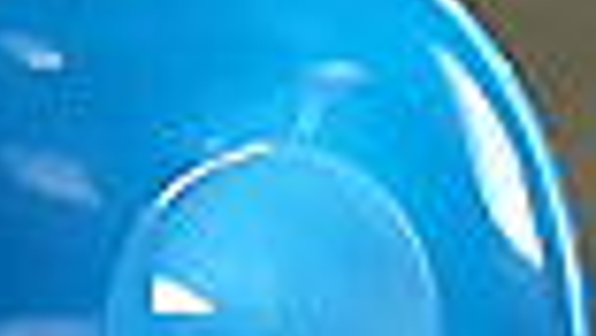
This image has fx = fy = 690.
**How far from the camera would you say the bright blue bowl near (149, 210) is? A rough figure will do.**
20 cm

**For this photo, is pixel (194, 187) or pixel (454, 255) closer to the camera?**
pixel (454, 255)

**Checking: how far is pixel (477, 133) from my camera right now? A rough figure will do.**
13 cm

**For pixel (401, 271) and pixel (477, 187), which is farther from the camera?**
pixel (401, 271)

